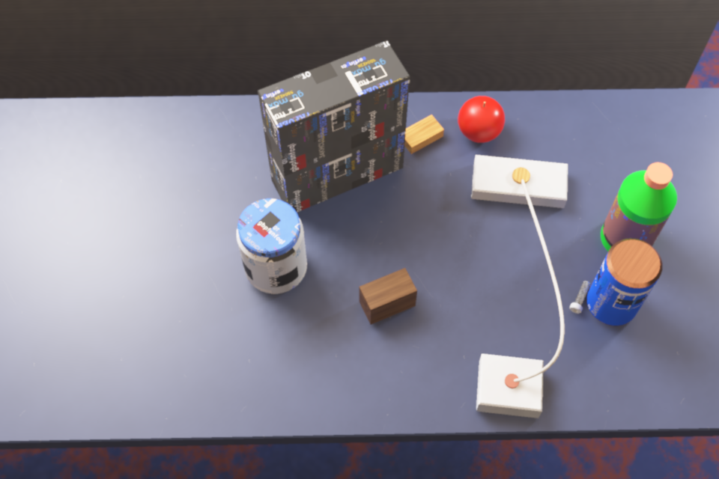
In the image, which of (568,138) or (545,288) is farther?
(568,138)

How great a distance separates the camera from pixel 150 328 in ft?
4.072

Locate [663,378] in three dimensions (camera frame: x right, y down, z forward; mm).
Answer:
(380, 173, 1209)

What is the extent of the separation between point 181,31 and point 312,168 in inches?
25.97

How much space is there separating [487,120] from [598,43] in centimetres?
60.8

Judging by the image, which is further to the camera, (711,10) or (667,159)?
(711,10)

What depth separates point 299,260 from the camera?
3.984 ft

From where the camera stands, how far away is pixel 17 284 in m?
1.271

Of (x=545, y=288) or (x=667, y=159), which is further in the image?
(x=667, y=159)

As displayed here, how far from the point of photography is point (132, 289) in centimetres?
126.7

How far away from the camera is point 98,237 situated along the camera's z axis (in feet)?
4.275

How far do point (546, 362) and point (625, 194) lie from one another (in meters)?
0.231

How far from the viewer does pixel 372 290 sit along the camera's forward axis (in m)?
1.214

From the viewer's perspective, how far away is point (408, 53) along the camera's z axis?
1.842 metres

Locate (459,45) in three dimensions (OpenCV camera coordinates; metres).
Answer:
(0.188, -0.366, 1.823)

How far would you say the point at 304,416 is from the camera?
1186mm

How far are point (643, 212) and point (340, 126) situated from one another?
386 mm
